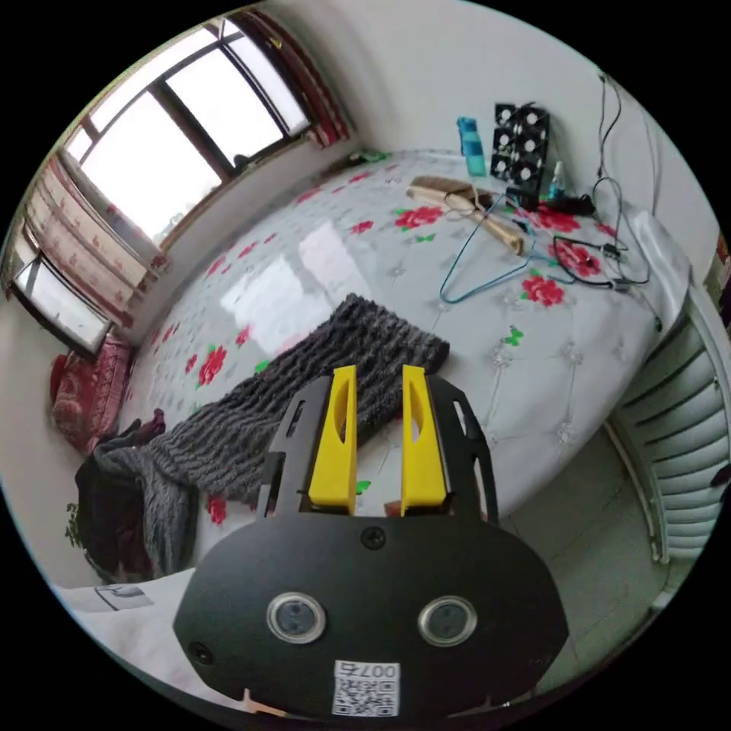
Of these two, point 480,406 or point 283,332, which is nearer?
point 480,406

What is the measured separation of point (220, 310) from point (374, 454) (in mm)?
877

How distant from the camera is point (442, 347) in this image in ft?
1.076

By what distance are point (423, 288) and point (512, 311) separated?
0.191 m

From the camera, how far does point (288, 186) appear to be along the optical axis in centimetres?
132.3

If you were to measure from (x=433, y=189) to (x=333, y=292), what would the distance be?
1.717ft

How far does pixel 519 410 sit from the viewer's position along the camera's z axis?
0.877 feet

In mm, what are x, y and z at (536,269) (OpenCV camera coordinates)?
(375, -226, 354)

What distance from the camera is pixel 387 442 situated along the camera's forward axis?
0.318m

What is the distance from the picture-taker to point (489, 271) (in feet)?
1.293

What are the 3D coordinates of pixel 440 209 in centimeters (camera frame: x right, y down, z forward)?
(24.2, -53.9, 56.5)

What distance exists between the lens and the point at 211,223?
1.213m

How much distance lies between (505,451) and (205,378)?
0.810m

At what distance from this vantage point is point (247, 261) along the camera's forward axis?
0.922 metres

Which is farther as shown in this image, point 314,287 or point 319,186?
point 319,186

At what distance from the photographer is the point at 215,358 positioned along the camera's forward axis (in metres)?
0.612

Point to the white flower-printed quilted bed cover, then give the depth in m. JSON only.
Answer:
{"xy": [486, 358], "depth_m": 0.320}

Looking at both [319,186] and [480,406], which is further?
[319,186]
